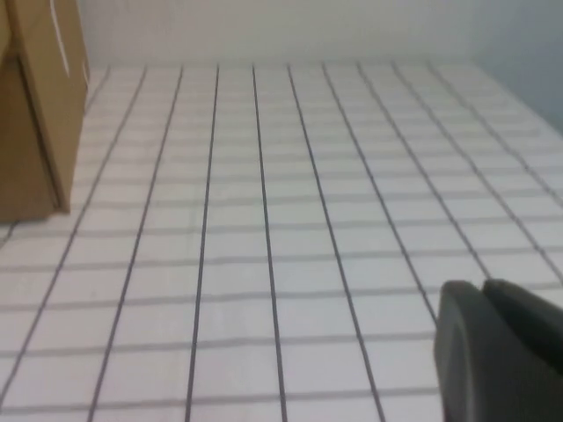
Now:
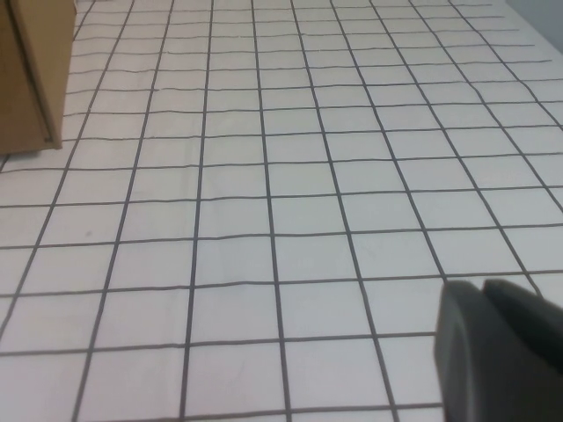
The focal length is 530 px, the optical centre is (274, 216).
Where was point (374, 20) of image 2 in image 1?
[368, 97]
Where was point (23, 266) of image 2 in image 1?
[27, 327]
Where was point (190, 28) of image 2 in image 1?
[196, 105]
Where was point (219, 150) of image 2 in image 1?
[222, 215]
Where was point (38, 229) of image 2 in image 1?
[44, 291]
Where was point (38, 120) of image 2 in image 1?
[49, 187]
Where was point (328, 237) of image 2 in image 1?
[328, 298]
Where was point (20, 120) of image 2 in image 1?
[32, 187]
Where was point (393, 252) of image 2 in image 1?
[393, 311]
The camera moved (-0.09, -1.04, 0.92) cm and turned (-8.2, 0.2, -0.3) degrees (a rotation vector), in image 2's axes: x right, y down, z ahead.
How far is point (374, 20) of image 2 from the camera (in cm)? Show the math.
Match in image 1: (368, 97)
Lens distortion: small
With the camera's turn undone = (368, 97) rotated by (8.2, -0.2, 0.3) degrees = (371, 15)
Disparity in y = 15 - 20 = -5 px, too small to triangulate
Depth ≈ 58.5 cm
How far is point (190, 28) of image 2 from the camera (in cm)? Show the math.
Match in image 1: (196, 105)
Lens distortion: small
With the camera's turn undone = (196, 105) rotated by (8.2, -0.2, 0.3) degrees = (192, 22)
Disparity in y = 22 - 28 = -6 px, too small to triangulate
Depth ≈ 57.5 cm
